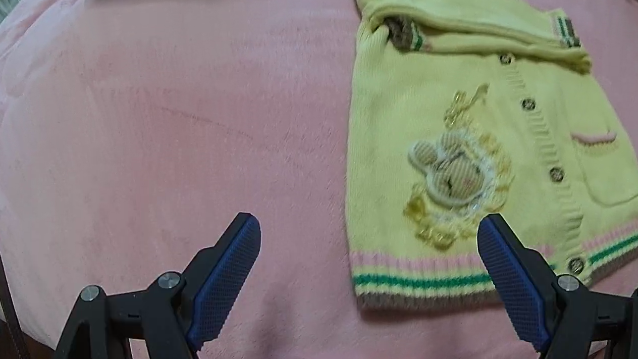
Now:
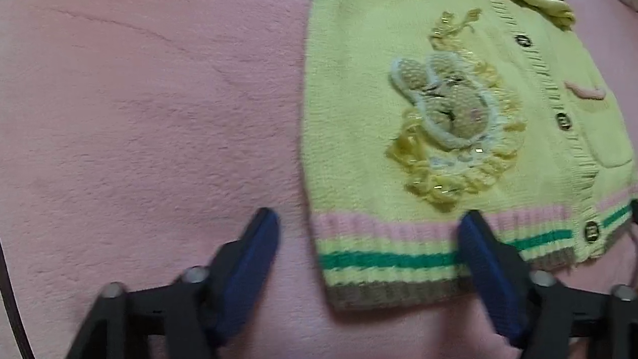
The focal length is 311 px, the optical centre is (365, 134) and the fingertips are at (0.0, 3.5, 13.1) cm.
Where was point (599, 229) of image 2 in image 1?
[585, 264]
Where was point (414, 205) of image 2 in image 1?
[420, 247]
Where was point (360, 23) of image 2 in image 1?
[388, 114]
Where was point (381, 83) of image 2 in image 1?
[401, 162]
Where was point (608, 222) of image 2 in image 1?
[598, 257]
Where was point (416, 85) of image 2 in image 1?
[427, 161]
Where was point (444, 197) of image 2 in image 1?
[440, 242]
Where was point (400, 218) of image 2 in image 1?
[408, 256]
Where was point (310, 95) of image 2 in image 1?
[350, 177]
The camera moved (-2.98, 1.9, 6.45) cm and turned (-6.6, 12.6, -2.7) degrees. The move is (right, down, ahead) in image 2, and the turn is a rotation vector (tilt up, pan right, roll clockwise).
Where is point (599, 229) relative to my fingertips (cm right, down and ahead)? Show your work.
Match in image 1: (585, 264)
Lens distortion: significant, but it mostly cancels in the depth
Corrected for the turn = (585, 264) rotated by (6.6, -12.6, 2.7) degrees = (485, 219)
Shift in x = 485 - 599 = -114 px
Pixels from centre = 485 - 365 = 120 px
Depth = (focal length · move right - pixels from centre · move ahead) / shift = (311 · (-2.98) - 120 · 6.45) / (-114) = (-926.78 - 774) / (-114) = -1700.78 / (-114) = 14.9 cm
Right of the camera ≈ 14.9 cm
Down from the camera ≈ 6.0 cm
From the fingertips = (right, down, depth) - fingertips = (14.9, 6.0, 14.9) - (0.0, 3.5, 13.1) = (14.9, 2.5, 1.8) cm
Between the fingers? no
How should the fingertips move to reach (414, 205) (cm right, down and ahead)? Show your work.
Match in image 1: (420, 247)
Lens distortion: small
Corrected for the turn = (420, 247) rotated by (6.6, -12.6, 2.7) degrees = (346, 207)
Shift in x = 346 - 414 = -68 px
Pixels from centre = 346 - 365 = -19 px
Depth = (focal length · move right - pixels from centre · move ahead) / shift = (311 · (-2.98) - (-19) · 6.45) / (-68) = (-926.78 - (-122.55)) / (-68) = -804.23 / (-68) = 11.8 cm
Right of the camera = (x - centre x) · depth / focal length = (414 - 365) · 11.8 / 311 = 1.9 cm
Down from the camera = (y - centre y) · depth / focal length = (205 - 134) · 11.8 / 311 = 2.7 cm
From the fingertips = (right, down, depth) - fingertips = (1.9, 2.7, 11.8) - (0.0, 3.5, 13.1) = (1.9, -0.8, -1.3) cm
Between the fingers? maybe
